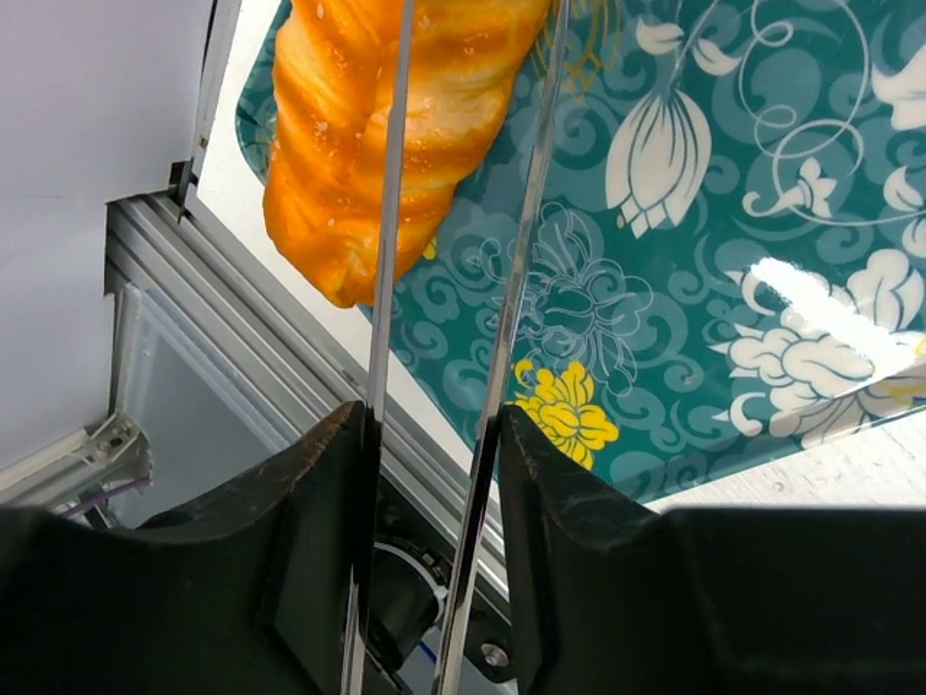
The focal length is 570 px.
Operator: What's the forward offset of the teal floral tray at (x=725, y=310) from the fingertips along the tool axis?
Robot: 6.3 cm
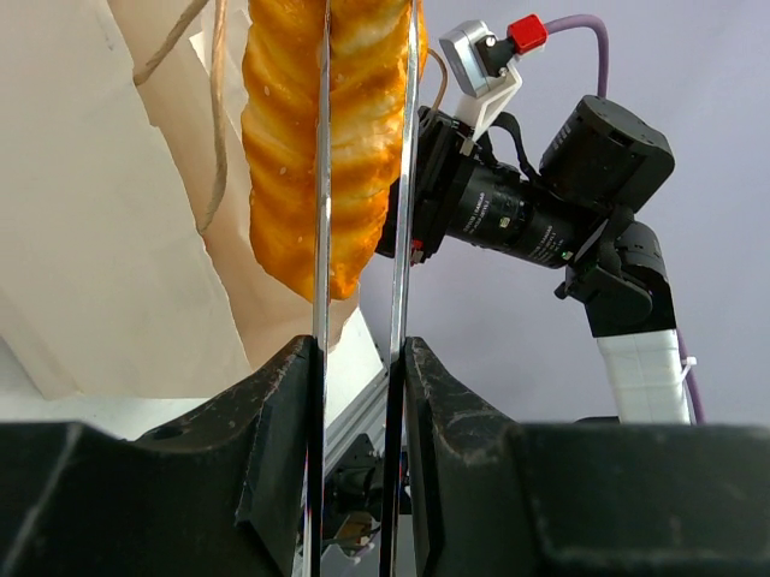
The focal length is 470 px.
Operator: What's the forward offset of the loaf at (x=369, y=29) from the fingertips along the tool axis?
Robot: 4.4 cm
